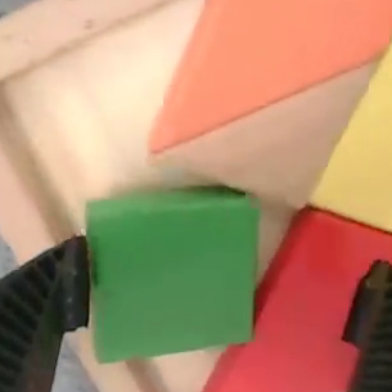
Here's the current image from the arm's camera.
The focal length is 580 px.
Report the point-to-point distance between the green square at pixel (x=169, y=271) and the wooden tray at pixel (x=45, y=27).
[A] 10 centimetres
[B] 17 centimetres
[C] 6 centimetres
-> C
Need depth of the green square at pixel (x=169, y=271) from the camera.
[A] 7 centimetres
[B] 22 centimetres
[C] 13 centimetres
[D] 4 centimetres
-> C
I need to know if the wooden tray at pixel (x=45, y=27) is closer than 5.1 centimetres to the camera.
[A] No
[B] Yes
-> A
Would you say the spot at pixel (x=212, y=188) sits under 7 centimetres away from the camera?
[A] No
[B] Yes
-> A
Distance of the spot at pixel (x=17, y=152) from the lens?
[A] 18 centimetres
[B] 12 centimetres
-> B
